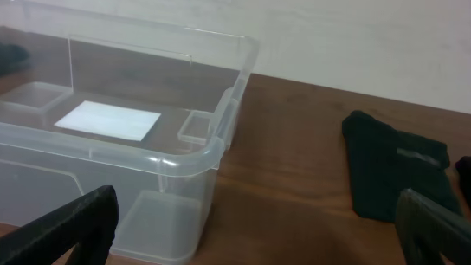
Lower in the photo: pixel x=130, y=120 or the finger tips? The finger tips are lower in the photo.
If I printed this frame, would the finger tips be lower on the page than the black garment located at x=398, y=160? Yes.
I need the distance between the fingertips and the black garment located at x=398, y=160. The black garment located at x=398, y=160 is located 12.8 in from the end effector's fingertips.
